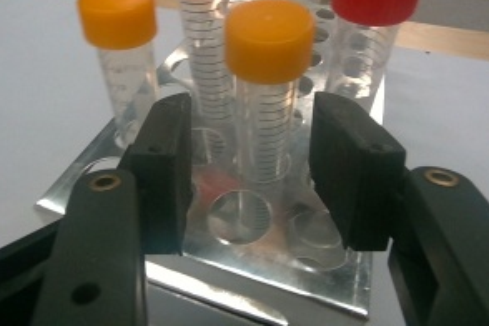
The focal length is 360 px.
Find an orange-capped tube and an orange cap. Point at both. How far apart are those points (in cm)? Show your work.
Orange-capped tube: pixel (268, 22), depth: about 8.1 cm
Orange cap: pixel (117, 4), depth: about 9.4 cm
Offset across the image: about 3.9 cm
Depth offset = 9.4 - 8.1 = 1.3 cm
Total distance = sqrt(offset across the image^2 + depth offset^2) = sqrt(3.9^2 + 1.3^2) = 4.1 cm
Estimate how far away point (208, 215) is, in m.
0.109
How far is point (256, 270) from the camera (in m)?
0.096
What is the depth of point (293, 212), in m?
0.110
